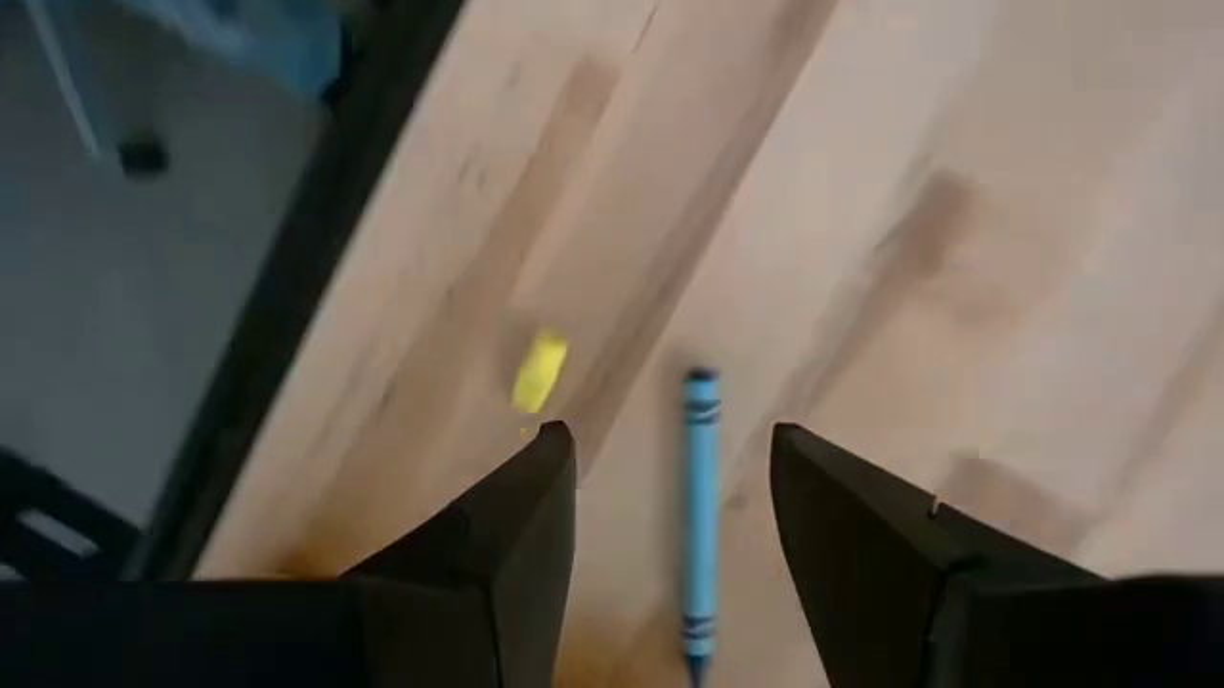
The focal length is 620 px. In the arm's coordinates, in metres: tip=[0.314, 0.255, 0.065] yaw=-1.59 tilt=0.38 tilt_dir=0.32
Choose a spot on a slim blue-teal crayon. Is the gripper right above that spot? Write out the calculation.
Slim blue-teal crayon: at (702, 505)
Going straight down, the gripper lands at: (692, 412)
Offset right in the image ≈ 0.002 m
Offset up in the image ≈ -0.026 m
Image right, in the arm's axes = (cos(yaw), sin(yaw)) = (cos(-1.59), sin(-1.59)) = (-0.019, -1.000)
Image up, in the arm's axes = (-sin(yaw), cos(yaw)) = (1.000, -0.019)
Move = offset right × image right + offset up × image up = 0.002 × (-0.019, -1.000) + (-0.026) × (1.000, -0.019) = (-0.026, -0.002) m
New position = tip + move = (0.314, 0.255) + (-0.026, -0.002) = (0.288, 0.253) m
Length of the move = √((-0.026)² + (-0.002)²) = 0.026 m
Lined up (within 0.02 m)? 0.026 ≥ 0.02, so no
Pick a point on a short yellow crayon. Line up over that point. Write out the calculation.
Short yellow crayon: at (540, 369)
Going straight down, the gripper lands at: (692, 412)
Offset right in the image ≈ -0.042 m
Offset up in the image ≈ 0.011 m
Image right, in the arm's axes = (cos(yaw), sin(yaw)) = (cos(-1.59), sin(-1.59)) = (-0.019, -1.000)
Image up, in the arm's axes = (-sin(yaw), cos(yaw)) = (1.000, -0.019)
Move = offset right × image right + offset up × image up = -0.042 × (-0.019, -1.000) + 0.011 × (1.000, -0.019) = (0.012, 0.042) m
New position = tip + move = (0.314, 0.255) + (0.012, 0.042) = (0.326, 0.297) m
Length of the move = √(0.012² + 0.042²) = 0.044 m
Lined up before the move (within 0.02 m)? 0.044 ≥ 0.02, so no
